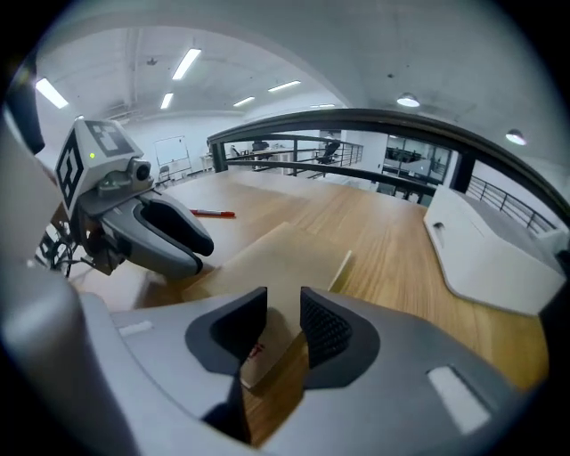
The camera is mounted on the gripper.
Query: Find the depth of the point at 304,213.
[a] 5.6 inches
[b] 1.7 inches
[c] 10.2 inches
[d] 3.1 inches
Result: [c] 10.2 inches
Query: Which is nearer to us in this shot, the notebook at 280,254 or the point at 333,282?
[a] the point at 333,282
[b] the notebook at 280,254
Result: [a] the point at 333,282
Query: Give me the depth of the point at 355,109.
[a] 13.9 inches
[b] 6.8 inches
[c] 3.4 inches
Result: [a] 13.9 inches
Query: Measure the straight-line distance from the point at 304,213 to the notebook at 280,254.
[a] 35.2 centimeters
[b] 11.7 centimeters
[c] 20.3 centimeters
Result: [b] 11.7 centimeters
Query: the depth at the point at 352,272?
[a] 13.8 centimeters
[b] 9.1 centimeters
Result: [a] 13.8 centimeters
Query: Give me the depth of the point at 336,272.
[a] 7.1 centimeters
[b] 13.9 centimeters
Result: [b] 13.9 centimeters
